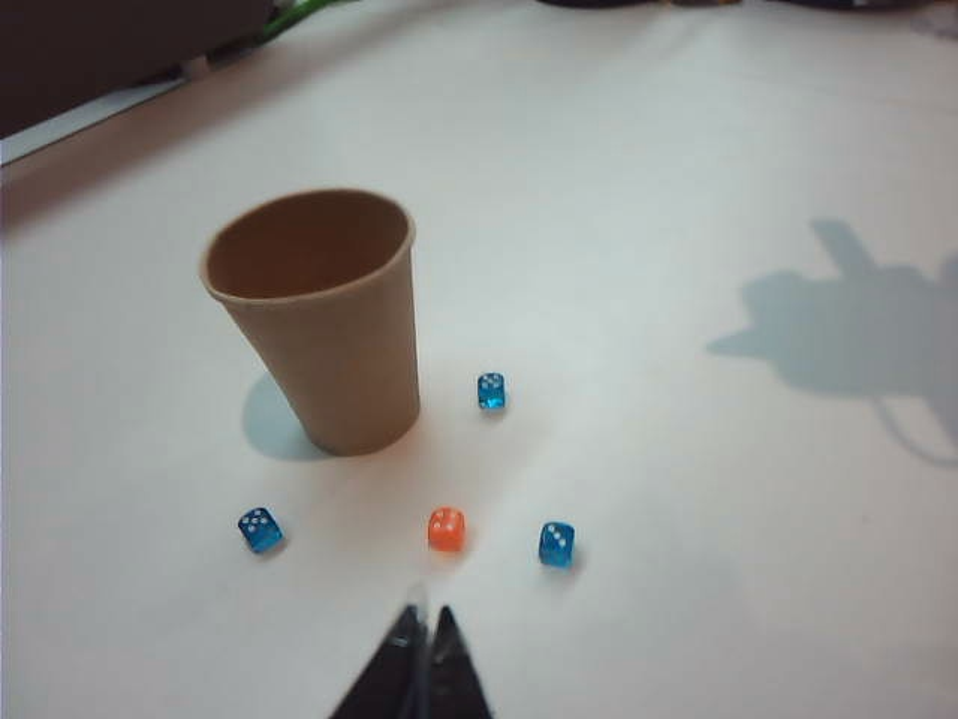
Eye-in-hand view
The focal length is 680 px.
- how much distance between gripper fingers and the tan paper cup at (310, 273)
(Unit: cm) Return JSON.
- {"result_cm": 21.9}
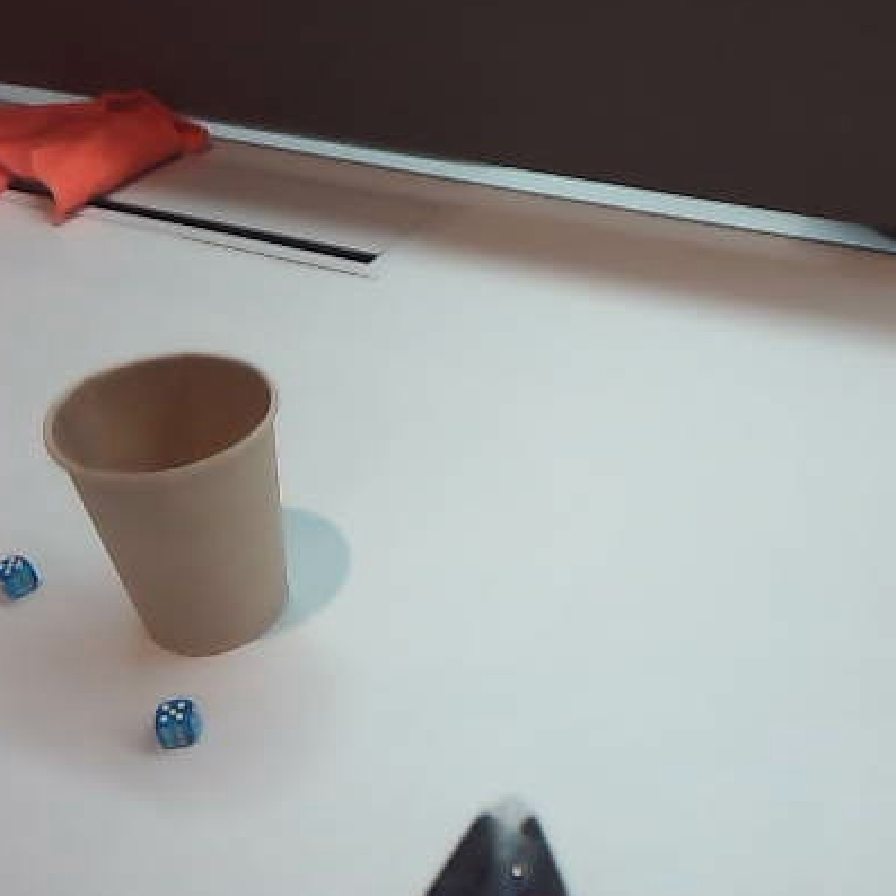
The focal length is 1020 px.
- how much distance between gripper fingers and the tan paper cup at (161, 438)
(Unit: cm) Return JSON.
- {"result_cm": 32.9}
